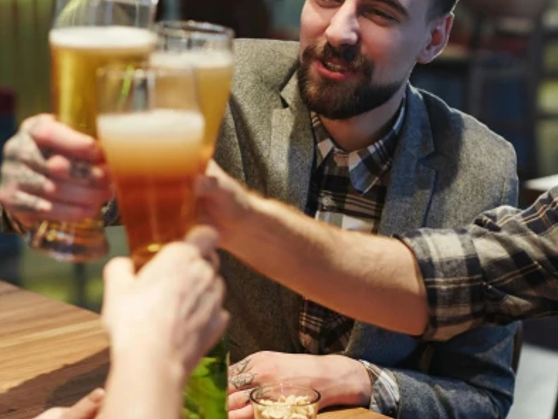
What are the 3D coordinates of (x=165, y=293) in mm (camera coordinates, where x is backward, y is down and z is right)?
(-1048, 71, -97)

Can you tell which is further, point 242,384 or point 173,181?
point 242,384

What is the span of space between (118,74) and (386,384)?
840 millimetres

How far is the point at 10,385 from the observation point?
1725 mm

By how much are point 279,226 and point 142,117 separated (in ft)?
1.39

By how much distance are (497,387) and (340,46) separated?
64 cm

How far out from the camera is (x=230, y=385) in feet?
5.79

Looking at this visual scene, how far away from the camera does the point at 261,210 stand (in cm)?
152

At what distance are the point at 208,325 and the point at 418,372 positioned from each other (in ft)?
3.05

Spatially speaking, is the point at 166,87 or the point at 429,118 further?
the point at 429,118

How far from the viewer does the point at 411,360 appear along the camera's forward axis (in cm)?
206

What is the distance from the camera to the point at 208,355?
1457 mm

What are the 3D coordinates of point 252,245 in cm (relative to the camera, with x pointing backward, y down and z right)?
(-154, 4, -3)

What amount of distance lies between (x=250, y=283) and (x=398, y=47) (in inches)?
19.2

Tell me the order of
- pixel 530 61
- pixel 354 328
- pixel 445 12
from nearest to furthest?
1. pixel 354 328
2. pixel 445 12
3. pixel 530 61

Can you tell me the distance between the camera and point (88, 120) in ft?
4.33

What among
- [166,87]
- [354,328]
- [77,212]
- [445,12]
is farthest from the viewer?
[445,12]

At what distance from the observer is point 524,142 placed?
25.2 feet

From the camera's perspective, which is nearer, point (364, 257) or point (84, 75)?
point (84, 75)

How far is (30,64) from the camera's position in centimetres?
655

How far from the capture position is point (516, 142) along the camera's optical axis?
25.8 feet

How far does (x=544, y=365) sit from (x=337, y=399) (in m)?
2.83

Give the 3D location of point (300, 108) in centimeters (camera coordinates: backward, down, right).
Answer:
(-220, -18, 4)
